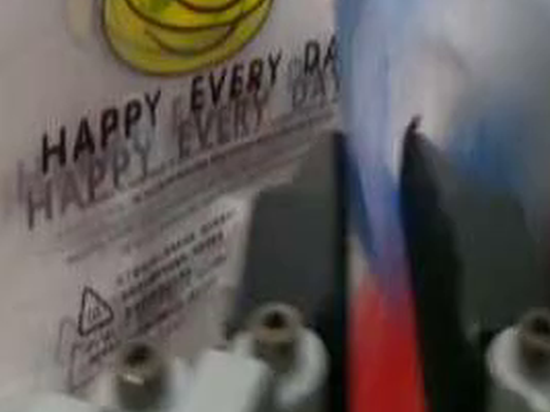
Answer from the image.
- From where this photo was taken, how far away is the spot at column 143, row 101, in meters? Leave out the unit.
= 0.354
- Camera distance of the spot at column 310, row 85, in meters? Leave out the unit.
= 0.420
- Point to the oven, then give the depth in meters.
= can't see any oven
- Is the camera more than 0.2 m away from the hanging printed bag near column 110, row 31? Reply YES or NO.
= YES
